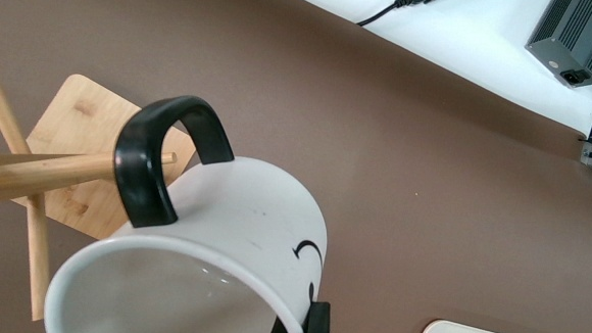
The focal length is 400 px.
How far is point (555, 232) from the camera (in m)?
0.679
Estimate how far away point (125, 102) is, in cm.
46.8
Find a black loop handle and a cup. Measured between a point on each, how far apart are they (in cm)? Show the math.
Black loop handle: pixel (137, 155), depth ≈ 11.3 cm
Cup: pixel (196, 278), depth ≈ 20.6 cm
Difference in the image plane ≈ 6.1 cm
Depth difference = 20.6 - 11.3 = 9.3 cm
Total distance = √(difference in the image plane² + depth difference²) = √(6.1² + 9.3²) = 11.1 cm
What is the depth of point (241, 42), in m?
0.512
